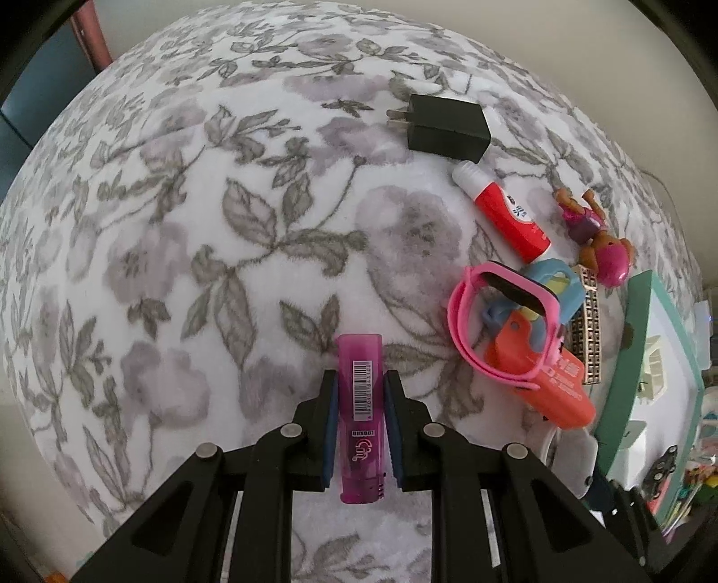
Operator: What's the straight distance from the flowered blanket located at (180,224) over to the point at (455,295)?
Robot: Somewhere around 16.4 cm.
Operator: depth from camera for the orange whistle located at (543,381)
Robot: It's 10.2 cm away.
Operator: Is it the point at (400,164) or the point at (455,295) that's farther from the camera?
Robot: The point at (400,164), by depth.
